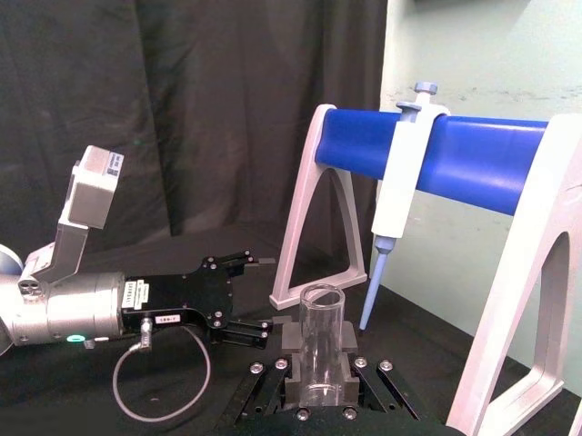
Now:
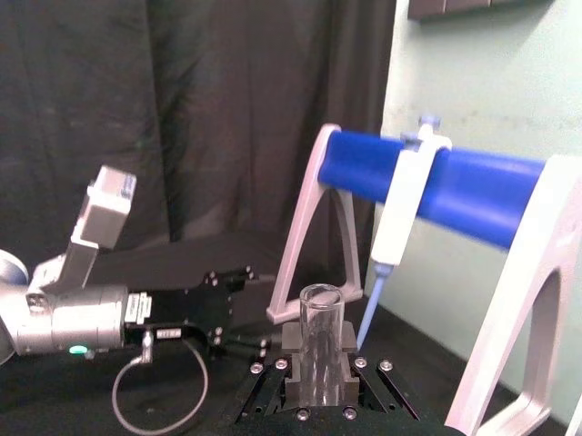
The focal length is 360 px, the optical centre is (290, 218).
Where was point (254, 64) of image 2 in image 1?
[246, 51]
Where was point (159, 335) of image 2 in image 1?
[158, 320]
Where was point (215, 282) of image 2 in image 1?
[213, 267]
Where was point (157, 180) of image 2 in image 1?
[154, 173]
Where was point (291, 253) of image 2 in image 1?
[291, 238]
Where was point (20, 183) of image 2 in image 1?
[16, 181]
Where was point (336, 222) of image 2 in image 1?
[338, 210]
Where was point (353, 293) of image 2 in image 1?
[356, 278]
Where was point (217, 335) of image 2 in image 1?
[218, 318]
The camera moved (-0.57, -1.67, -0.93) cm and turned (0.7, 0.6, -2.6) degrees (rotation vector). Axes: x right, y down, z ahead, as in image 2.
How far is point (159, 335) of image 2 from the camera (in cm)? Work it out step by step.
In image 1: (158, 320)
Lens distortion: small
With the camera's turn undone = (158, 320) rotated by (-0.7, -0.6, 2.6) degrees = (149, 319)
Shift in y = 319 - 335 = -16 px
Pixels from centre = 319 - 218 = 101 px
Depth = (focal length * move down - pixels from centre * move ahead) / shift = (360 * (-1.67) - 101 * (-0.93)) / (-16) = (-601.2 - (-93.93)) / (-16) = -507.27 / (-16) = 31.7 cm
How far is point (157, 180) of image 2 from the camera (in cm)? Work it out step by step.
In image 1: (154, 173)
Lens distortion: small
With the camera's turn undone = (154, 173) rotated by (-0.7, -0.6, 2.6) degrees = (152, 171)
Shift in y = 171 - 180 = -9 px, too small to triangulate
Depth by eye ≈ 71.2 cm
